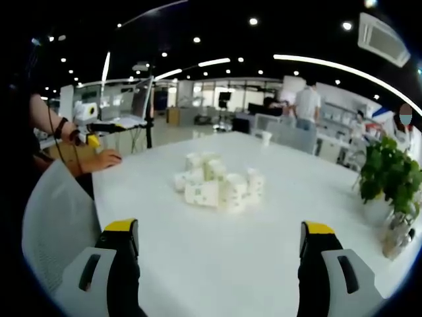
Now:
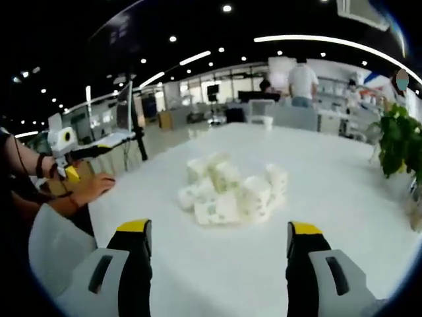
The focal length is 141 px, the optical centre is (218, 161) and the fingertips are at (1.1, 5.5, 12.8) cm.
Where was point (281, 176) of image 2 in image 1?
[258, 178]
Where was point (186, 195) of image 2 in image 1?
[181, 178]
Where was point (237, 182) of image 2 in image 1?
[223, 177]
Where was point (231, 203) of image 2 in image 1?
[214, 190]
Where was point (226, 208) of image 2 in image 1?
[209, 192]
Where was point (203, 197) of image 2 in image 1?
[193, 181]
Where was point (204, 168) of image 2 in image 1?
[199, 162]
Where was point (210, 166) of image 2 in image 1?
[204, 161]
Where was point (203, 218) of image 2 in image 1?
[190, 197]
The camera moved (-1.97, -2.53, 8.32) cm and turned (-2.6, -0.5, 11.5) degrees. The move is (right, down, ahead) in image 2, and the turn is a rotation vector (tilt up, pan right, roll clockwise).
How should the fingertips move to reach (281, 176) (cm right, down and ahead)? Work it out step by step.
In image 1: (258, 178)
Lens distortion: too large to triangulate
Estimated depth ≈ 28.5 cm
Right of the camera ≈ 13.8 cm
Down from the camera ≈ 3.3 cm
Offset = (right, down, depth) - fingertips = (13.8, 3.3, 28.5) - (1.1, 5.5, 12.8) = (12.7, -2.2, 15.7) cm
If I closed now, would that point be between the fingertips? no
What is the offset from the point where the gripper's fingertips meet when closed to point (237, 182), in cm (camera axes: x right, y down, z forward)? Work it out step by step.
In image 1: (223, 177)
Lens distortion: small
Corrected for the turn = (223, 177) rotated by (2.6, 0.5, -11.5) degrees = (227, 169)
Shift in y = 169 - 182 = -13 px
Pixels from centre = 169 - 161 = 8 px
Depth = (focal length * move down - pixels from centre * move ahead) / shift = (141 * (-2.53) - 8 * 8.32) / (-13) = (-356.73 - 66.56) / (-13) = -423.29 / (-13) = 32.6 cm
Right of the camera ≈ 4.6 cm
Down from the camera ≈ 5.0 cm
Offset = (right, down, depth) - fingertips = (4.6, 5.0, 32.6) - (1.1, 5.5, 12.8) = (3.5, -0.5, 19.8) cm
If I closed now, would that point be between the fingertips? no
